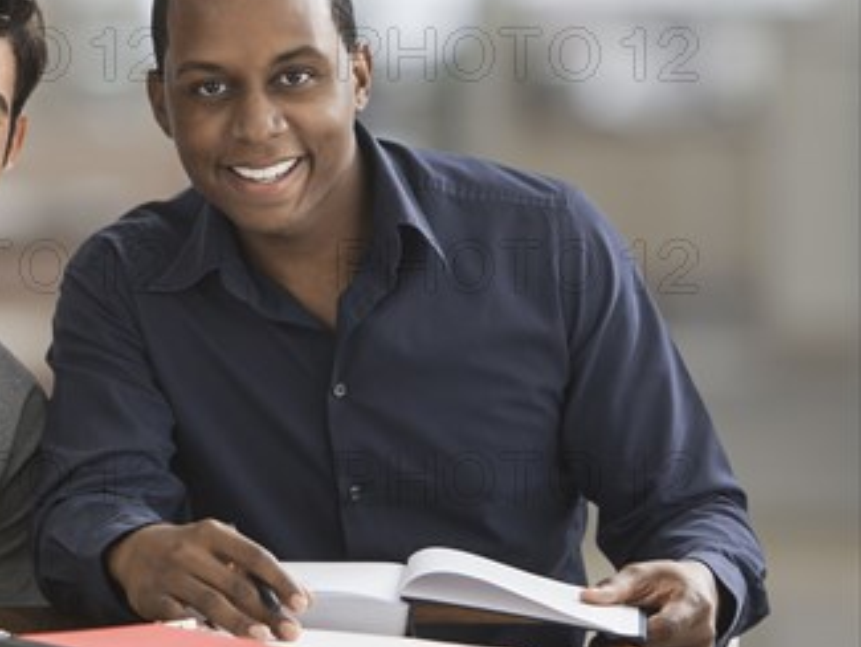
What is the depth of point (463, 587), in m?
3.500
